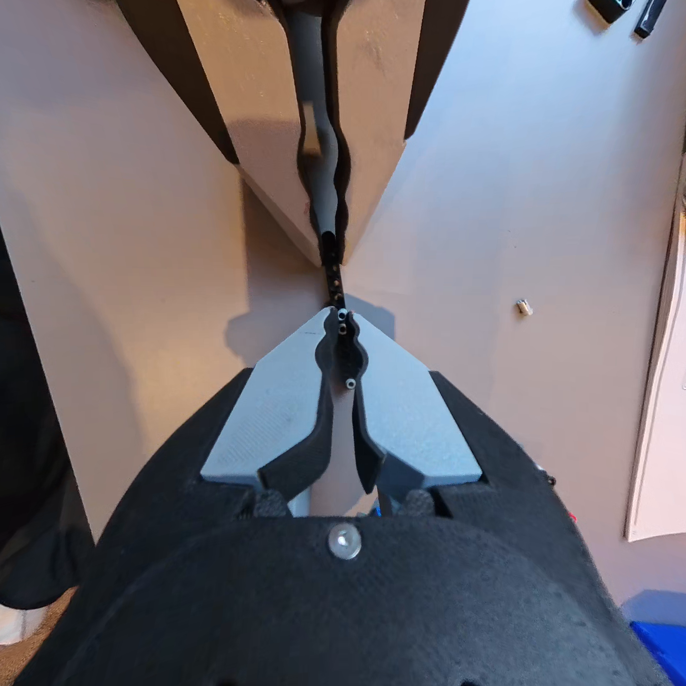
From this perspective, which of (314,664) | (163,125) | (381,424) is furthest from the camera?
(163,125)

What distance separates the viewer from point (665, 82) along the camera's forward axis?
16.4cm

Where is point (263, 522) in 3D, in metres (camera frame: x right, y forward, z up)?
(-0.014, 0.052, -0.032)

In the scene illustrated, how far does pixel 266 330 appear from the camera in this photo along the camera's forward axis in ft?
0.533

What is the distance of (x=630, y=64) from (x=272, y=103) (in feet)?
0.688

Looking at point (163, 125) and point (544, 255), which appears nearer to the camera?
point (163, 125)

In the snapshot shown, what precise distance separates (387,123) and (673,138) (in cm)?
19.9

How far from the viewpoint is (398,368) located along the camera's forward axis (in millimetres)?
97

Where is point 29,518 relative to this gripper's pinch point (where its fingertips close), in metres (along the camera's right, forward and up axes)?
(-0.257, 0.083, -0.158)

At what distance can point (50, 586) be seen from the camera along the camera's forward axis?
234 mm

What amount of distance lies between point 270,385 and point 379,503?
146 mm

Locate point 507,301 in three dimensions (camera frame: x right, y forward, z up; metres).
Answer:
(0.101, 0.177, 0.026)

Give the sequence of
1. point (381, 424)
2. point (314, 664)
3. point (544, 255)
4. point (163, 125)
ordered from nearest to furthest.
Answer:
point (314, 664) < point (381, 424) < point (163, 125) < point (544, 255)

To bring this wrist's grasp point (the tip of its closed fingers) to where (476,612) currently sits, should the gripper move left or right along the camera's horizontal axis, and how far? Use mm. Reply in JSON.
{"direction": "right", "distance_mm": 20}

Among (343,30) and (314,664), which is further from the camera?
(343,30)

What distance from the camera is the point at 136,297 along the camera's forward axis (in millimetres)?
151

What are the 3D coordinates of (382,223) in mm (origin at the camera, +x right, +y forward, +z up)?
(22, 160, 66)

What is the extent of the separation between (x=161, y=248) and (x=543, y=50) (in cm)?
22.7

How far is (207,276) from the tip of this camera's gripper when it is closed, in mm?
75

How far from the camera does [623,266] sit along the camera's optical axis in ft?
0.596

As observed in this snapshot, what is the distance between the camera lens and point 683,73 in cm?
16.4

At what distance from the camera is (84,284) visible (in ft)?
0.481

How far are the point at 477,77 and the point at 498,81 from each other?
0.012 m

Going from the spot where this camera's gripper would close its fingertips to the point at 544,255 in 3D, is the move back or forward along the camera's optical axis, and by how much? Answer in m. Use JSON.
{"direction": "forward", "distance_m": 0.022}

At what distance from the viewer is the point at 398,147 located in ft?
0.348

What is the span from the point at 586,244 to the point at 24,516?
450 millimetres

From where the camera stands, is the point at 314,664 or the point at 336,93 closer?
the point at 314,664
